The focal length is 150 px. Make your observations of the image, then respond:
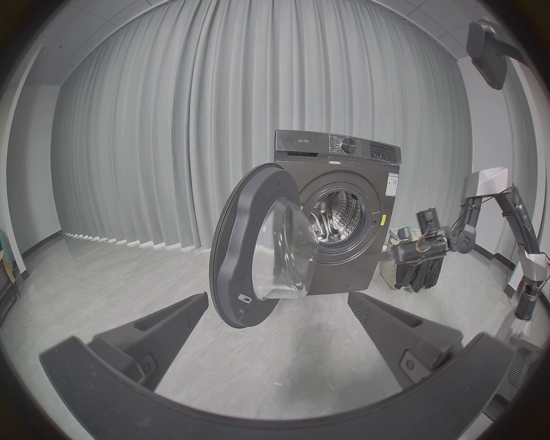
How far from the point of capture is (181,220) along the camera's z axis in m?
1.15

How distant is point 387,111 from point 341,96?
1.473 ft

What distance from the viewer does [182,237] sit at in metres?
1.19

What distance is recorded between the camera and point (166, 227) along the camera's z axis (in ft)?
3.86

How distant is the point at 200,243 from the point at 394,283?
4.956 feet

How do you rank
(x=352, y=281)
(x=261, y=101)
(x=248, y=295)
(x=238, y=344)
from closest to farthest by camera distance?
(x=248, y=295) → (x=238, y=344) → (x=352, y=281) → (x=261, y=101)

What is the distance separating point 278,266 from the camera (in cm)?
31.2

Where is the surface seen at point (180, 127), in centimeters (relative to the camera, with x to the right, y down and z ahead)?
(-71.5, -70.2, 90.0)

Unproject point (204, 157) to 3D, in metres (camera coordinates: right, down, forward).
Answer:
(-0.530, -0.474, 1.023)

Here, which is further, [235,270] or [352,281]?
[352,281]

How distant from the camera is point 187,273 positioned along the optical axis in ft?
3.11

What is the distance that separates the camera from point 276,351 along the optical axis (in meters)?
0.50

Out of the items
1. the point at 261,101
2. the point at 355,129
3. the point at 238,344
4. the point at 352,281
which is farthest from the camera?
the point at 355,129

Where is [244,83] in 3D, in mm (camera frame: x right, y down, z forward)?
(-218, -991, 836)

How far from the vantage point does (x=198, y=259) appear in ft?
3.67

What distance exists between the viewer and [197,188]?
106.6 centimetres

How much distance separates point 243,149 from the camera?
1.01 metres

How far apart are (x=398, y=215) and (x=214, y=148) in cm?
178.4

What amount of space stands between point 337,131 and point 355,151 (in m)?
0.62

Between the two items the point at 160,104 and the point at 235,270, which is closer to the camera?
the point at 235,270

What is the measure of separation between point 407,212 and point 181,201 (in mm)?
2108

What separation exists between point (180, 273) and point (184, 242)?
363 mm
